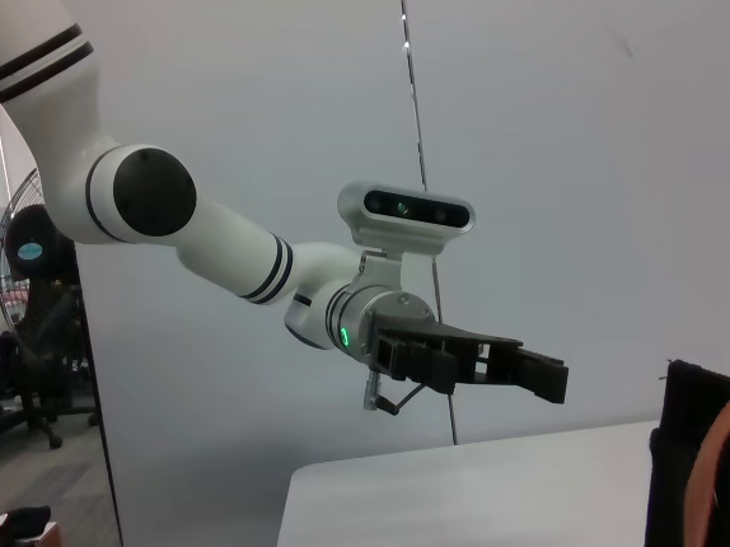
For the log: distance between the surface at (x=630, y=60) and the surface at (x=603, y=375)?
36.8 centimetres
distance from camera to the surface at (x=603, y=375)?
92.4 centimetres
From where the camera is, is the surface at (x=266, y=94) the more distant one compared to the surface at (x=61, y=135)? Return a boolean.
True
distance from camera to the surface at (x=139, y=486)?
91.0 centimetres
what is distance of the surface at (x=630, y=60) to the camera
88.3 centimetres
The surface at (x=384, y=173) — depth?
88.6 centimetres
